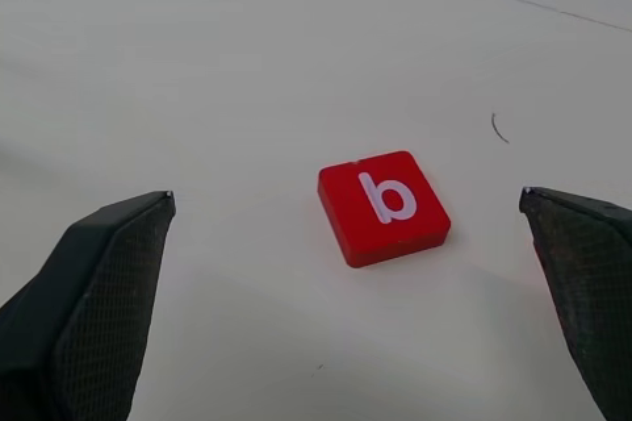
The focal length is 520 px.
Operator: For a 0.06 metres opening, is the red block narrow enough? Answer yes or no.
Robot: yes
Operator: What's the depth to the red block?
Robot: about 0.152 metres
